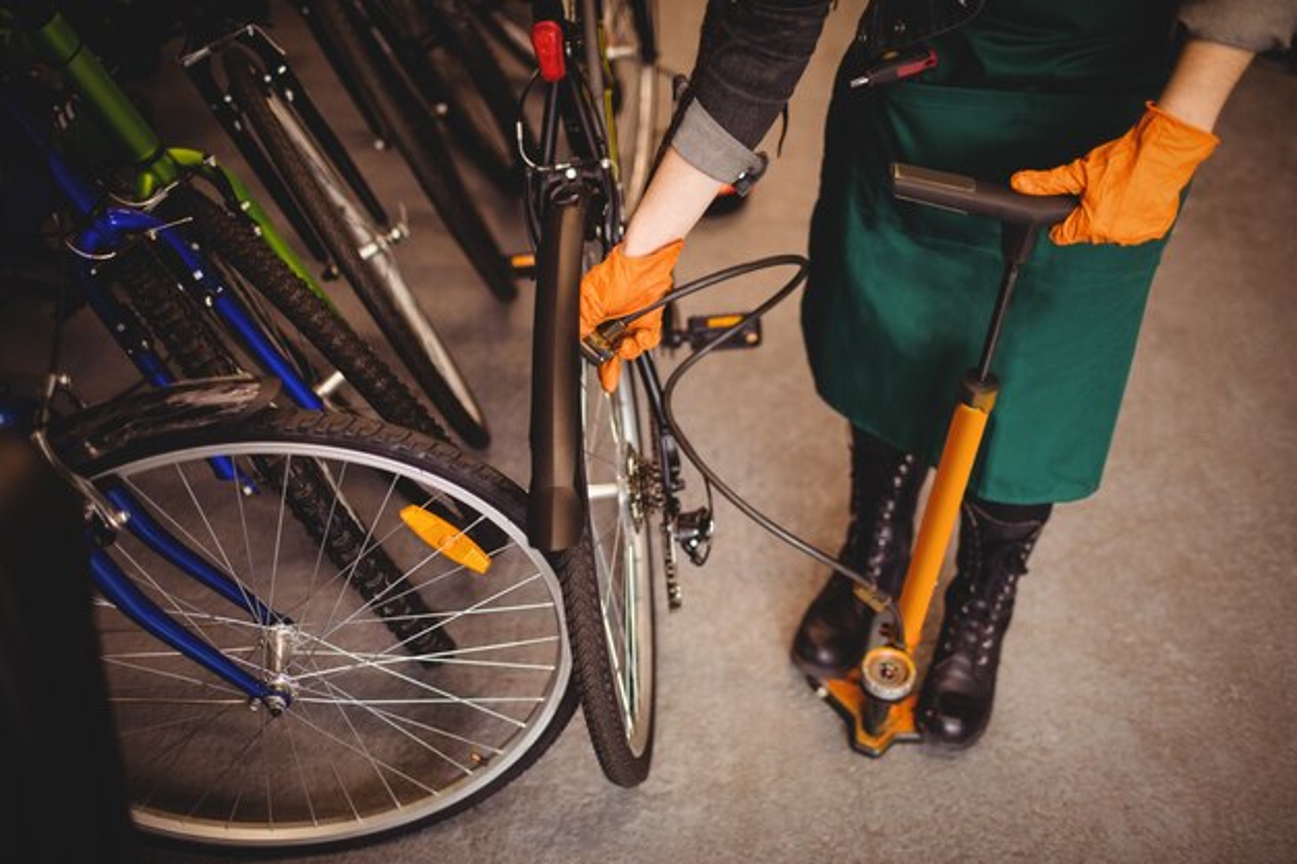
Before I do anything, I need to know how wide the black boot near (865,554) is.
[a] 0.10 m [b] 0.21 m [c] 0.05 m [d] 0.02 m
=> a
Before I do anything, I need to know how wide the orange glove near (1126,181) is.
[a] 0.04 m [b] 0.07 m [c] 0.11 m [d] 0.03 m
=> c
distance camera the orange glove near (1126,181)
[a] 1.18 m [b] 0.51 m [c] 0.33 m [d] 0.77 m
=> a
size check: the black boot near (865,554) or the orange glove near (1126,181), which wins?
[a] the black boot [b] the orange glove
=> a
